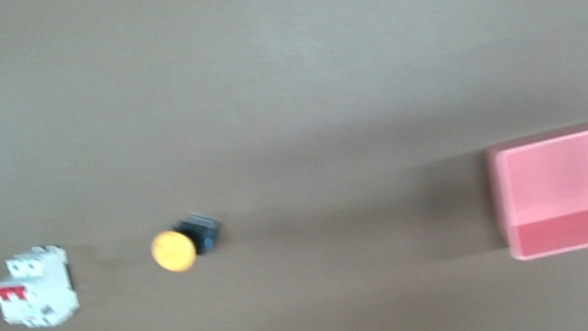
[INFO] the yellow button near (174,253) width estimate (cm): 4.3
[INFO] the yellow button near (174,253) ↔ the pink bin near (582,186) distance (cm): 42.3
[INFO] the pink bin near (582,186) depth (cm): 49.6
